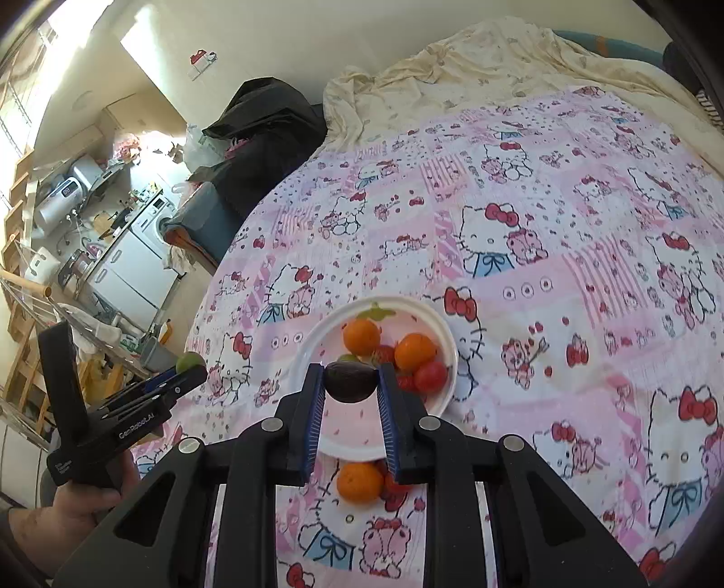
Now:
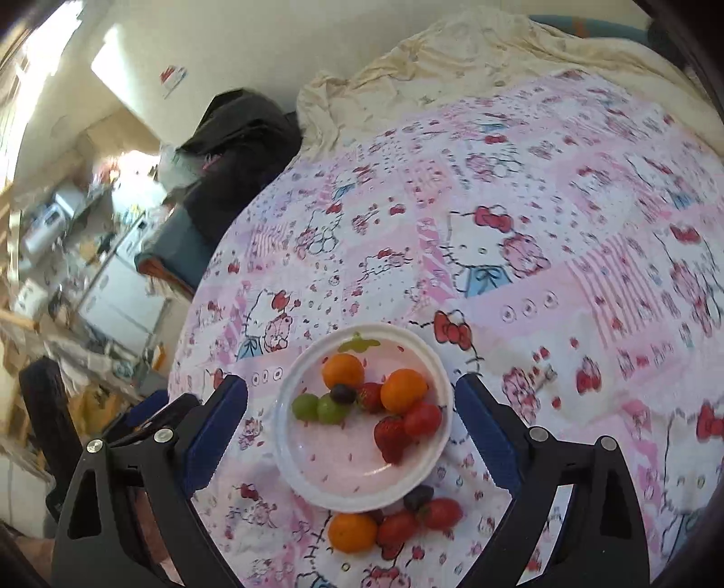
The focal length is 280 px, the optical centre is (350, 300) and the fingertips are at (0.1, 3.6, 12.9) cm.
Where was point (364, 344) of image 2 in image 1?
[381, 313]
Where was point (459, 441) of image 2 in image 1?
[462, 398]
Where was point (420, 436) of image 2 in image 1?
[427, 391]
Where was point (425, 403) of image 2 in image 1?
[434, 363]
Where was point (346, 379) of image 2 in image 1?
[365, 340]
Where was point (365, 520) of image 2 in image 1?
[373, 469]
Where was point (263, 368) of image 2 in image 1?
[283, 332]
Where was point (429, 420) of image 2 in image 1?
[436, 378]
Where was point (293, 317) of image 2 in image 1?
[316, 288]
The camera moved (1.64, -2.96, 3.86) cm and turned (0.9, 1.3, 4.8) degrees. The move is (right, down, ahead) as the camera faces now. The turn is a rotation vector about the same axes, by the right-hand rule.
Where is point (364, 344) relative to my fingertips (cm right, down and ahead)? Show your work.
In image 1: (381, 313)
Lens distortion: small
Corrected for the turn = (381, 313) rotated by (-0.9, -1.3, -4.8) degrees = (376, 315)
Disparity in y = 315 - 344 = -29 px
Pixels from centre = 315 - 300 = 15 px
Depth = (focal length * move down - pixels from centre * move ahead) / disparity = (280 * (-2.96) - 15 * 3.86) / (-29) = (-828.8 - 57.9) / (-29) = -886.7 / (-29) = 30.6 cm
Right of the camera = (x - centre x) * depth / focal length = (364 - 350) * 30.6 / 280 = 1.5 cm
Down from the camera = (y - centre y) * depth / focal length = (344 - 300) * 30.6 / 280 = 4.8 cm
From the fingertips = (right, down, depth) - fingertips = (1.5, 4.8, 30.6) - (0.1, 3.6, 12.9) = (1.4, 1.2, 17.7) cm
Between the fingers? no
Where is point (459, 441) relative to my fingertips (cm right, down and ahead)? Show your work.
In image 1: (462, 398)
Lens distortion: too large to triangulate
Depth by eye ~ 19.8 cm
Right of the camera ~ 9.0 cm
Down from the camera ~ 11.7 cm
From the fingertips = (right, down, depth) - fingertips = (9.0, 11.7, 19.8) - (0.1, 3.6, 12.9) = (8.9, 8.1, 6.9) cm
Between the fingers? no
